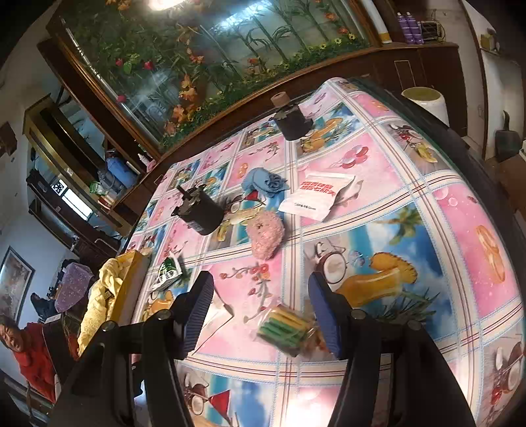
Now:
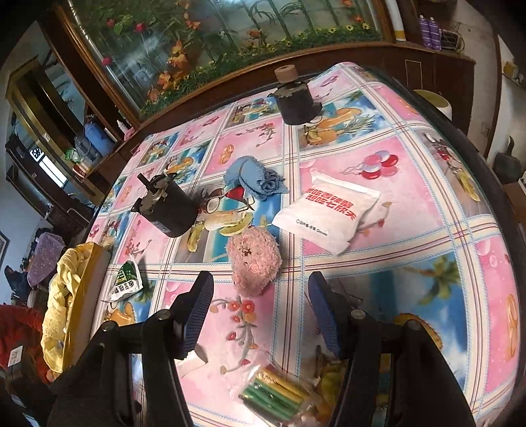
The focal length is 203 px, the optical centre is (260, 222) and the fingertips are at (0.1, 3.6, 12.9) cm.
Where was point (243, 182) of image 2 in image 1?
[256, 186]
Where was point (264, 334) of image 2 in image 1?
[276, 284]
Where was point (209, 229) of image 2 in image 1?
[233, 223]
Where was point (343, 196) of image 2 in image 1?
[326, 182]
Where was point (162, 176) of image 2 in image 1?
[194, 188]
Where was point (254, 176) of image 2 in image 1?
[263, 179]
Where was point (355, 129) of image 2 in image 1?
[338, 134]
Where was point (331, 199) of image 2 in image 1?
[318, 185]
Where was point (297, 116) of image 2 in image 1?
[294, 133]
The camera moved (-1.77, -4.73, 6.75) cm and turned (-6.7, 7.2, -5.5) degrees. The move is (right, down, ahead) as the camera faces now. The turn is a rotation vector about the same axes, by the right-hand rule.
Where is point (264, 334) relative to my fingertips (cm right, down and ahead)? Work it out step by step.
In image 1: (276, 284)
Lens distortion: too large to triangulate
Depth by eye ~ 14.1 cm
Right of the camera ~ 0.3 cm
Down from the camera ~ 8.7 cm
Offset = (right, down, depth) - fingertips = (0.3, 8.7, 14.1) - (0.1, 3.6, 12.9) = (0.2, 5.1, 1.2) cm
Between the fingers? no
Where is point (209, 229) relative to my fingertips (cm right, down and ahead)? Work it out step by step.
In image 1: (233, 223)
Lens distortion: small
With the camera's turn undone = (233, 223) rotated by (6.7, -7.2, 5.5) degrees = (207, 195)
Disparity in y = 195 - 229 = -34 px
Pixels from centre = 195 - 222 = -27 px
Depth = (focal length * move down - pixels from centre * move ahead) / disparity = (203 * (-4.73) - (-27) * 6.75) / (-34) = (-960.19 - (-182.25)) / (-34) = -777.94 / (-34) = 22.9 cm
Right of the camera = (x - centre x) * depth / focal length = (209 - 260) * 22.9 / 203 = -5.8 cm
Down from the camera = (y - centre y) * depth / focal length = (229 - 222) * 22.9 / 203 = 0.8 cm
Offset = (right, down, depth) - fingertips = (-5.8, 0.8, 22.9) - (0.1, 3.6, 12.9) = (-5.9, -2.8, 10.0) cm
Between the fingers? no
